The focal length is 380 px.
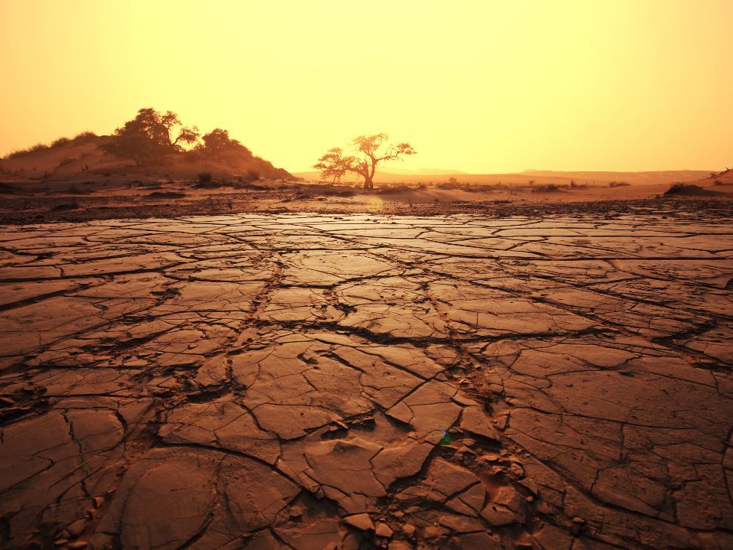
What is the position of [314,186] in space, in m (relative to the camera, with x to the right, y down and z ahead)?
(-2.46, -4.36, 19.03)

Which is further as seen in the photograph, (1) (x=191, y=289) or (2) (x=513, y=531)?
(1) (x=191, y=289)

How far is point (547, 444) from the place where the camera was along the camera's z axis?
1267 millimetres

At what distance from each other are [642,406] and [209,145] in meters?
29.9

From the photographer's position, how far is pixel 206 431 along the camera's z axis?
1.43 m

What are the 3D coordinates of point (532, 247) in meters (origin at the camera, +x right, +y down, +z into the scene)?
(1.91, -0.32, 4.20)

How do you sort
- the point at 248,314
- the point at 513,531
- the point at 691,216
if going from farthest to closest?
the point at 691,216 > the point at 248,314 > the point at 513,531

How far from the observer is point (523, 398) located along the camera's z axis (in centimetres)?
152

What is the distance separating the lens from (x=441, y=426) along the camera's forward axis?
1.39 meters

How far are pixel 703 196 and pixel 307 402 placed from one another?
44.9 feet

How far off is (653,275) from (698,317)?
961mm

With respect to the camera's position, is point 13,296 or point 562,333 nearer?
point 562,333

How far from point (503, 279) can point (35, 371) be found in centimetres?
291

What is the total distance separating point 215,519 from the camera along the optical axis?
108cm

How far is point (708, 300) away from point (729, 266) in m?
1.17

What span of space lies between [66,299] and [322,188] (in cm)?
1510

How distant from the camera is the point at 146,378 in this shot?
70.7 inches

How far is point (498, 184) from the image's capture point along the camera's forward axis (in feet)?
67.1

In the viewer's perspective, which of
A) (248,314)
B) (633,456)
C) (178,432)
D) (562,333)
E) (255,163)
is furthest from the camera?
(255,163)

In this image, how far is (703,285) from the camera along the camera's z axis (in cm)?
271

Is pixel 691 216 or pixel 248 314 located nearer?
pixel 248 314

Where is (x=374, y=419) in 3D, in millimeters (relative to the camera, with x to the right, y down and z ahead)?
(36, 549, 1449)

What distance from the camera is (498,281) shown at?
3.03 meters
